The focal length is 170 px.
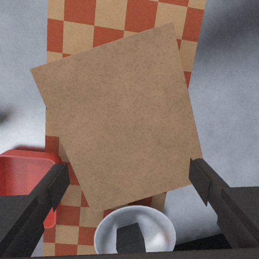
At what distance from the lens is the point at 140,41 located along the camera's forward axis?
0.212m

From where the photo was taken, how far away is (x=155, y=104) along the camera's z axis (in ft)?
0.759

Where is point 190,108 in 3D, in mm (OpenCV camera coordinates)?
(83, -29, 235)

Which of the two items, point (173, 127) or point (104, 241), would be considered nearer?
point (173, 127)

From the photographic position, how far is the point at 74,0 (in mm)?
244

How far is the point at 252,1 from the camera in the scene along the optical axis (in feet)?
0.838

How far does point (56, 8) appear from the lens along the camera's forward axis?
24.6 centimetres

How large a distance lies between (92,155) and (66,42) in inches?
6.74

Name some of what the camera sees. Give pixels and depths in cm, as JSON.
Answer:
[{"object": "tray", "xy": [26, 175], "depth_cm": 30.1}, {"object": "cube", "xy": [130, 239], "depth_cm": 30.0}, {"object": "bowl", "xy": [148, 225], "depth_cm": 33.5}, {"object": "box", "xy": [123, 117], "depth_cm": 23.4}]

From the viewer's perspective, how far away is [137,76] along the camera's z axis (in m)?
0.222

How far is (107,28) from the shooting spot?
0.254 metres

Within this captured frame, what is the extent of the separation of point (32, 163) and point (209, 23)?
36.3 cm

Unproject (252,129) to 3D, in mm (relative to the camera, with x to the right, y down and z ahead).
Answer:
(217, 0, 303)

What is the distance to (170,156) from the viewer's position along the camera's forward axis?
250 mm

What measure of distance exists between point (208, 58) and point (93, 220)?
1.153ft

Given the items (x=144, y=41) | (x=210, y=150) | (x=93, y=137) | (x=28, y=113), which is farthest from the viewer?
(x=210, y=150)

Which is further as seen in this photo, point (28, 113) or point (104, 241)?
point (104, 241)

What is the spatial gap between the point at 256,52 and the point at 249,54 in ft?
0.039
